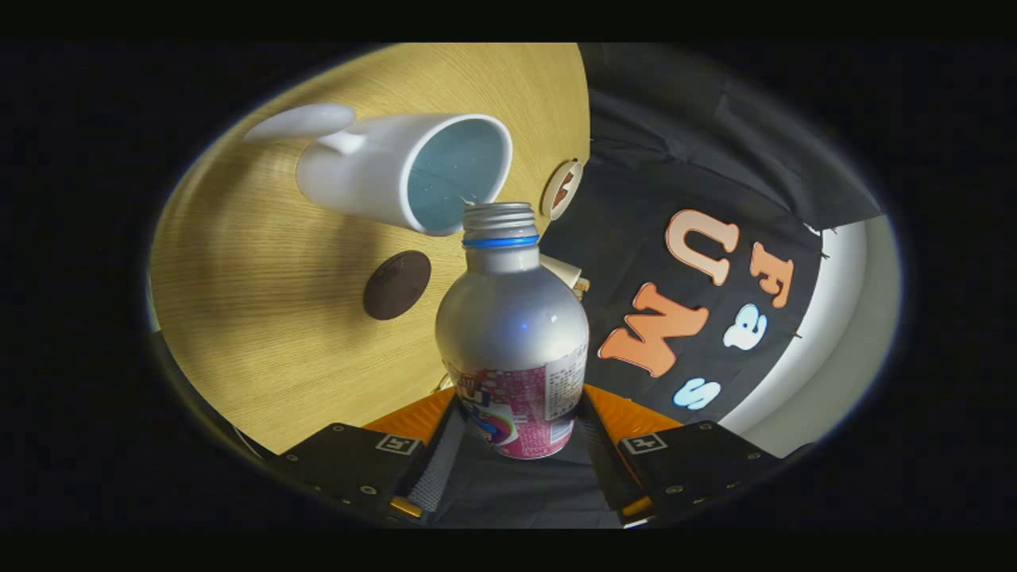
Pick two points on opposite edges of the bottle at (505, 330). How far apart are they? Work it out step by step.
Actual size: about 6.2 cm
Edges: (435, 330), (588, 330)
Apparent size = 588 - 435 = 153 px
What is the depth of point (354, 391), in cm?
29.2
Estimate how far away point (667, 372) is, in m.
0.76
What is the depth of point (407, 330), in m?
0.37
